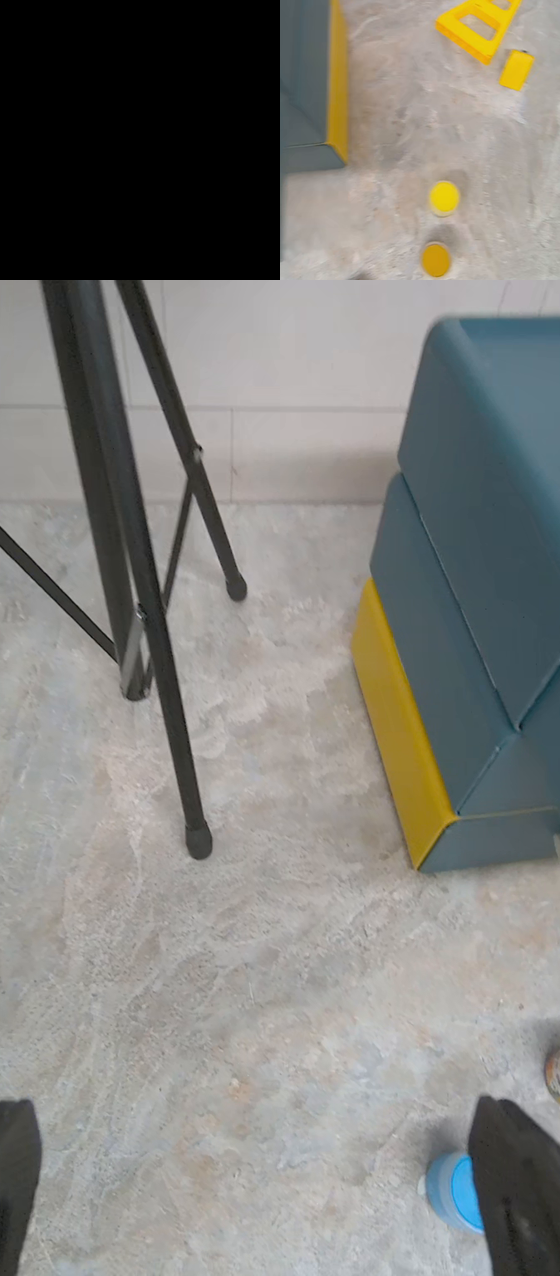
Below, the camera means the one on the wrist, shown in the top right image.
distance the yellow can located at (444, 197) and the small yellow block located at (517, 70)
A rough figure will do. ~0.19 m
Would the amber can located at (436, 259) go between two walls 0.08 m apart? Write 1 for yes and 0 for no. 1
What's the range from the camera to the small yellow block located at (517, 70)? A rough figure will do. ~0.34 m
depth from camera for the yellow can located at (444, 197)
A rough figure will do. ~0.29 m
